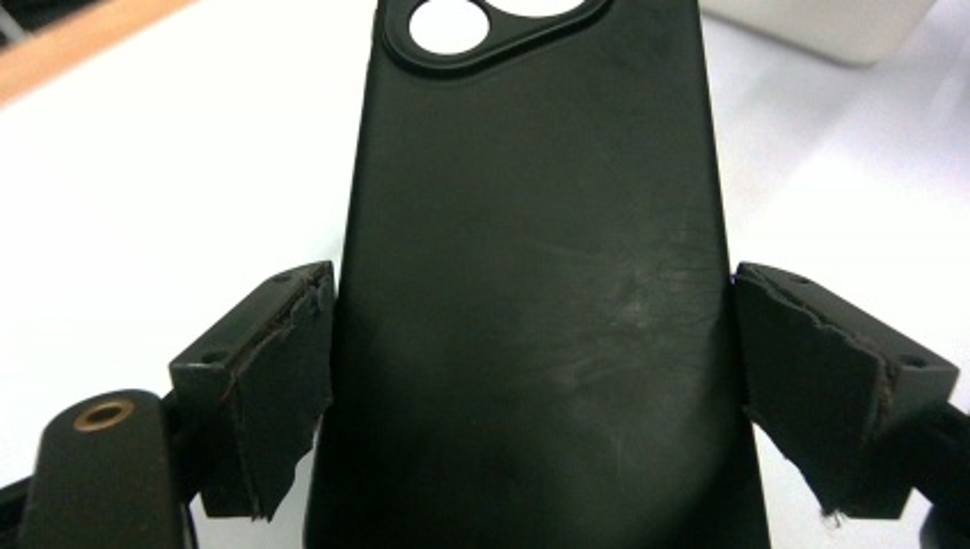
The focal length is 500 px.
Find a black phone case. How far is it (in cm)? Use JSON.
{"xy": [536, 426], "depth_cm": 7.8}
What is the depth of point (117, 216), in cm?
22.7
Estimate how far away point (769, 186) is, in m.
0.222
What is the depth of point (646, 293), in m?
0.085
